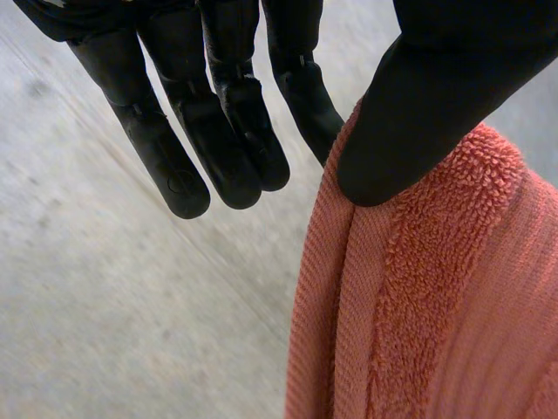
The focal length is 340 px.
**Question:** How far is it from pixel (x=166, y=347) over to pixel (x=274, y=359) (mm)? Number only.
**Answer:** 166

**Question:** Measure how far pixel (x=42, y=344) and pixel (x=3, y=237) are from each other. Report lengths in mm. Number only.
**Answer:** 182

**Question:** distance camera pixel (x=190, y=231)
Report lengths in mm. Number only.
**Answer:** 597

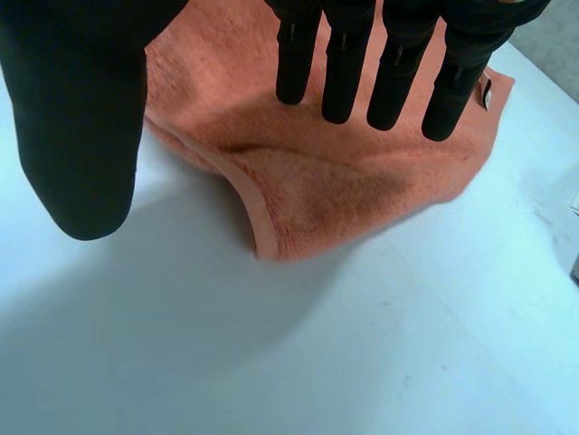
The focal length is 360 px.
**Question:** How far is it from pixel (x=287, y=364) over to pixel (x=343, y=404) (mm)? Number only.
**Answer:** 28

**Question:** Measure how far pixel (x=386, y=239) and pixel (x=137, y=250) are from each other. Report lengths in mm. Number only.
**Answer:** 125

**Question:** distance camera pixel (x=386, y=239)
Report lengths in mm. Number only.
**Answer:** 193

